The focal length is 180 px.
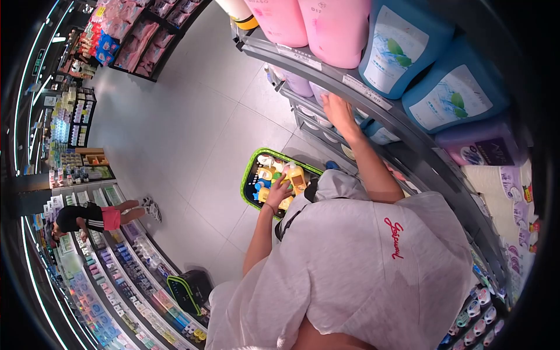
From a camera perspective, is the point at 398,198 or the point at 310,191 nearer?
the point at 398,198

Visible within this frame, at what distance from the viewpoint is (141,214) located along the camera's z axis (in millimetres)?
1696

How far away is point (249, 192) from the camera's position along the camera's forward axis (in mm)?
1144

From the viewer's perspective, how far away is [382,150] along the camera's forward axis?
541 mm

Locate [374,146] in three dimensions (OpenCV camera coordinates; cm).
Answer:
(35.3, -9.4, 54.4)

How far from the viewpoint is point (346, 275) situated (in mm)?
176

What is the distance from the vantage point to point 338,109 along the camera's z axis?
1.210 ft

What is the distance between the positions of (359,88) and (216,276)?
2.180m

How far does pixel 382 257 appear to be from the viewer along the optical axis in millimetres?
166

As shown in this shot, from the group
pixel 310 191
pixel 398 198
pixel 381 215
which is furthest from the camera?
pixel 310 191

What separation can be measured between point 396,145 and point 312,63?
447 millimetres

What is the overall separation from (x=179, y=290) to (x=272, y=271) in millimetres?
2031

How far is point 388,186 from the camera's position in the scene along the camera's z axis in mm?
328

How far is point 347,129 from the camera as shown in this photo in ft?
1.198

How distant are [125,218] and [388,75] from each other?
2684mm

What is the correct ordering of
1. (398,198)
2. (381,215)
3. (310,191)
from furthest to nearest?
(310,191) → (398,198) → (381,215)

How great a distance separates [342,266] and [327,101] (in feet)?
1.184

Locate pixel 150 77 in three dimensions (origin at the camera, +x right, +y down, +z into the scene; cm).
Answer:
(-170.3, -134.4, 181.2)

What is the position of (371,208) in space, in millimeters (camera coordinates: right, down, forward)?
(153, 54, 242)

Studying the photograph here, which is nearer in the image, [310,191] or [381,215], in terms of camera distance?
[381,215]

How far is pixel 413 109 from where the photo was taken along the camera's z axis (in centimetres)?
22.0

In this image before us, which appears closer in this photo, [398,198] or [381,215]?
[381,215]

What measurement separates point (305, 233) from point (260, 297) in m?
0.149
